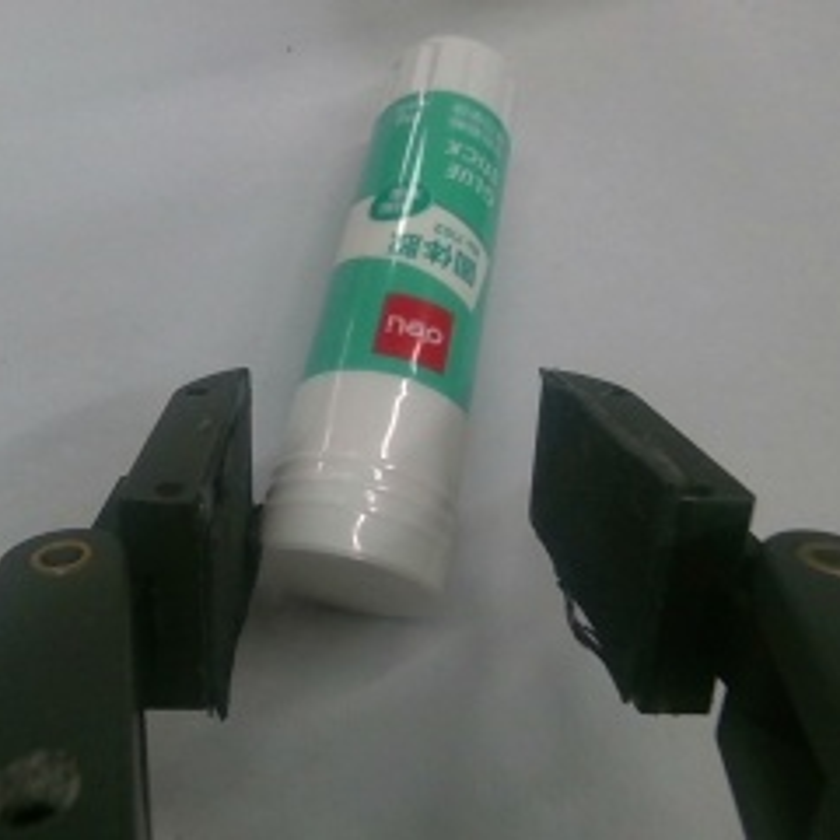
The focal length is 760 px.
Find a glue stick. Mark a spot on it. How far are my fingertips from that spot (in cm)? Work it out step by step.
Where the fingertips would meet: at (386, 433), depth ≈ 11.2 cm
Glue stick: at (362, 498), depth ≈ 9.6 cm
Ahead = object depth - fingertip depth = 9.6 - 11.2 = -1.6 cm
Right of the fingertips ≈ -0.4 cm
Down from the fingertips ≈ 0.8 cm
Distance = √(ahead² + right² + down²) = √((-1.6)² + (-0.4)² + 0.8²) = 1.8 cm
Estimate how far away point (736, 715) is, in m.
0.070
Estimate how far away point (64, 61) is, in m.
0.150
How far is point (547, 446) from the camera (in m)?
0.096
